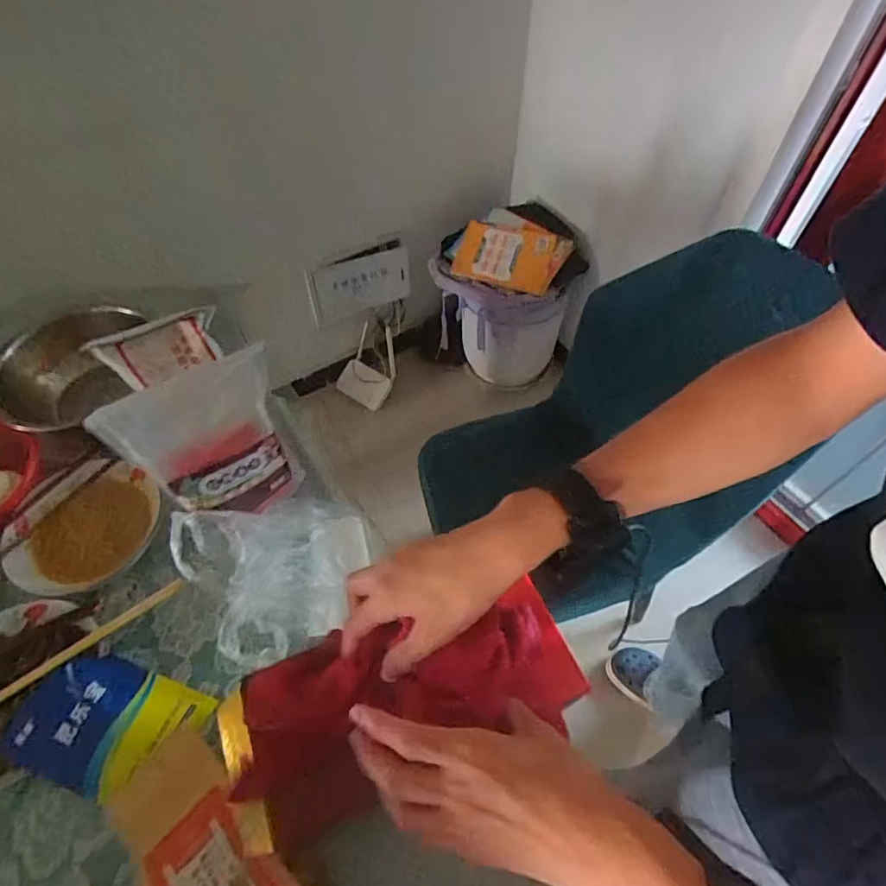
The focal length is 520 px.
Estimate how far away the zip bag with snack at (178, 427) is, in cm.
57.4
